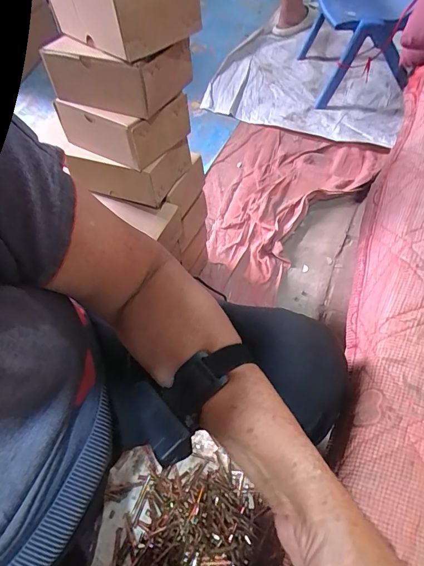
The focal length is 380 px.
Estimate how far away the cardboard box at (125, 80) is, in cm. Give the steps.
Endpoints: (45, 70), (192, 74)
True size ~ 22.0 cm
Size in the image = sqrt((192 - 45)**2 + (74 - 70)**2) = 147 px
Depth = focal length * true size / size in the image = 380 * 22.0 / 147 = 56.9 cm
